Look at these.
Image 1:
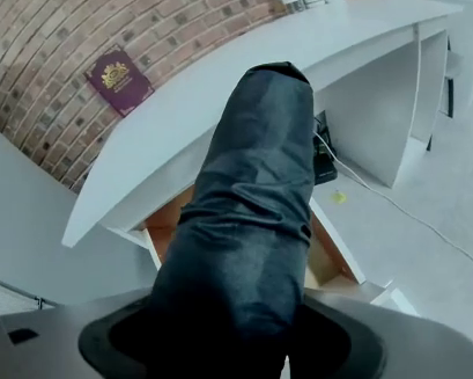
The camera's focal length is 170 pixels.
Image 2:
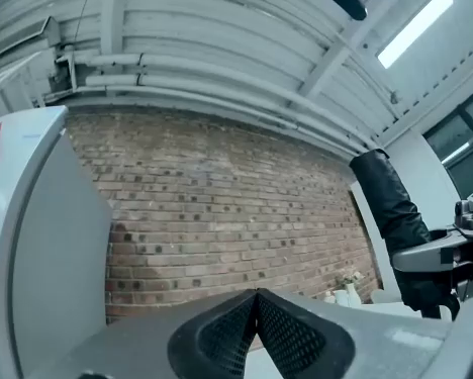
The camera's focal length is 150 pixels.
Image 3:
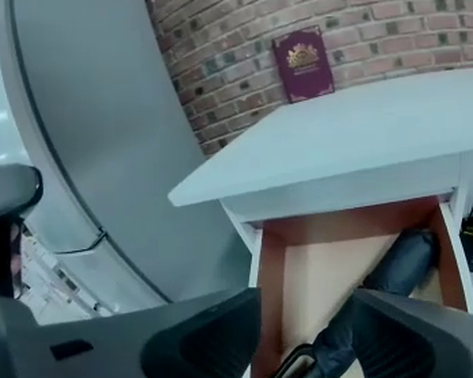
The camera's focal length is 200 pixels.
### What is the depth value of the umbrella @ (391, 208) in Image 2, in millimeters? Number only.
142

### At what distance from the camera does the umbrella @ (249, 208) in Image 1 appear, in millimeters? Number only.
86

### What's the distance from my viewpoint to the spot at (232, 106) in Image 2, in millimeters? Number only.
1350

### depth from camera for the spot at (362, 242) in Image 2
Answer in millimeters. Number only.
1200

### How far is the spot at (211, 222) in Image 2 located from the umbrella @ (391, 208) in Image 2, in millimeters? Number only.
835

